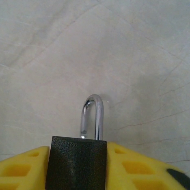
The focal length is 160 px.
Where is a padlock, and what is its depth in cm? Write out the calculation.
Position in the image: (76, 163)
Endpoints: (51, 141), (106, 143)
Size in pixels = sqrt((106 - 51)^2 + (143 - 141)^2) = 55 px
True size: about 2.9 cm
Depth = focal length * true size / size in pixels = 160 * 2.9 / 55 = 8.4 cm
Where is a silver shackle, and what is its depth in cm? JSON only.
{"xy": [92, 116], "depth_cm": 11.9}
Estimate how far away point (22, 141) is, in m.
0.148
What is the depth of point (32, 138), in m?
0.143
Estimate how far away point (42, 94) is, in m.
0.138
